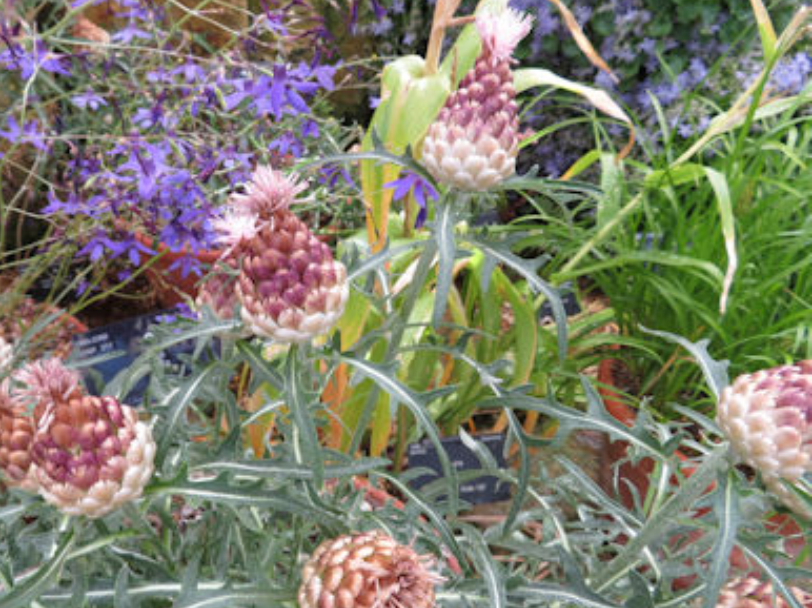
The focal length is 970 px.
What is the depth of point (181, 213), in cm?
56.5
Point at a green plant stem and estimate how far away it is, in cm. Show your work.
Pixel: (398, 333)
Endpoints: (352, 453), (449, 194)
Apparent size = sqrt((449 - 352)^2 + (453 - 194)^2) = 277 px
Physical size ≈ 11.7 cm
Depth = focal length * physical size / apparent size = 970 * 11.7 / 277 = 41.0 cm
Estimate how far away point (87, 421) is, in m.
0.32
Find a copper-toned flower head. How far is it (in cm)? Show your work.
Pixel: (480, 112)
Endpoints: (459, 188), (510, 9)
Apparent size = sqrt((510 - 459)^2 + (188 - 9)^2) = 186 px
Physical size ≈ 7.2 cm
Depth = focal length * physical size / apparent size = 970 * 7.2 / 186 = 37.5 cm
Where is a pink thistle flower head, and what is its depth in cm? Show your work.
Pixel: (268, 192)
Endpoints: (232, 207), (299, 179)
Apparent size = sqrt((299 - 232)^2 + (207 - 179)^2) = 73 px
Physical size ≈ 2.7 cm
Depth = focal length * physical size / apparent size = 970 * 2.7 / 73 = 35.9 cm
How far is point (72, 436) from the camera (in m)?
0.32
